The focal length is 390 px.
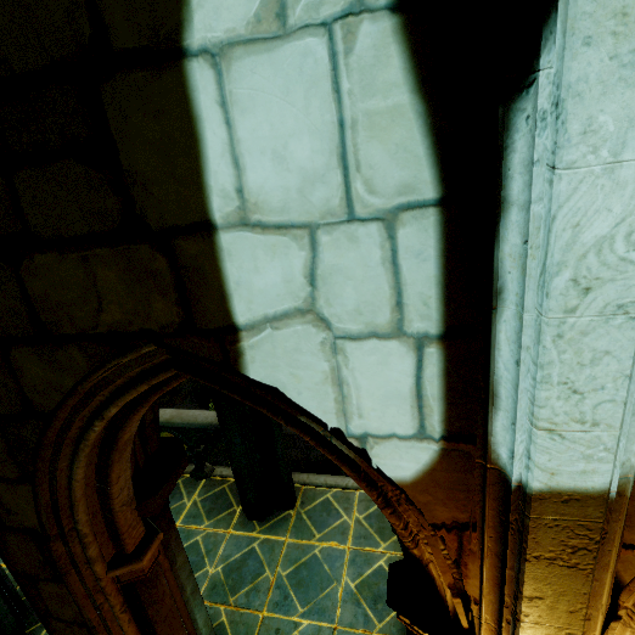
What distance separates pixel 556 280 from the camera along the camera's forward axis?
1.02m

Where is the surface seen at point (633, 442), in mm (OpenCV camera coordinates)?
(1035, 405, 1298)

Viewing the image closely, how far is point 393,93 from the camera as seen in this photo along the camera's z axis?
104cm

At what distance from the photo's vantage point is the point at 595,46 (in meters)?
0.80

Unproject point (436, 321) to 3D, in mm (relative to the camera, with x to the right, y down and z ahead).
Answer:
(395, 11, 1299)

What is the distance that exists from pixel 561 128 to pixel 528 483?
3.60ft

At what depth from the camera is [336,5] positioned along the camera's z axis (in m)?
0.98

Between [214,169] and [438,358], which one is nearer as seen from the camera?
[214,169]

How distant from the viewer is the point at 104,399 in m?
1.99

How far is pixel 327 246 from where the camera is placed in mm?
1271

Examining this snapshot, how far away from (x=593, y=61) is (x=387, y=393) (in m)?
1.11

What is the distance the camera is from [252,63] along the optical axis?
1083mm

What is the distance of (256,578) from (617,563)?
5.26 meters

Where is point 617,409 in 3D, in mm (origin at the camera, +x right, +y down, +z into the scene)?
(865, 261, 1137)

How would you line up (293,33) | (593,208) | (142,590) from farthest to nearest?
(142,590)
(293,33)
(593,208)

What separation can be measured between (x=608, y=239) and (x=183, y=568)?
4056 mm

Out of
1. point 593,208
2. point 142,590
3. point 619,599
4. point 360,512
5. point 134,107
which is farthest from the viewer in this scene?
point 360,512

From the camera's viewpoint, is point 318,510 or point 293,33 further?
point 318,510

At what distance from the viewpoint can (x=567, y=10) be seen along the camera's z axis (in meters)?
0.79

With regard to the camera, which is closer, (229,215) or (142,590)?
(229,215)

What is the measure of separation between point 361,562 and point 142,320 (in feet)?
17.9

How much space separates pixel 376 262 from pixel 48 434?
1.94 m

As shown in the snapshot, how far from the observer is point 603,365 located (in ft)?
3.58
